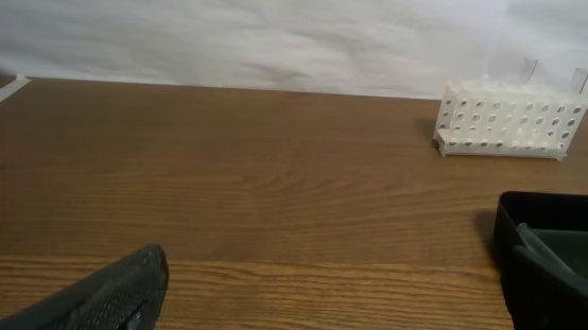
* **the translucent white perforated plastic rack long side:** 19 cm
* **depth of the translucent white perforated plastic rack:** 45 cm
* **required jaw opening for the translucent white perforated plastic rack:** 10 cm
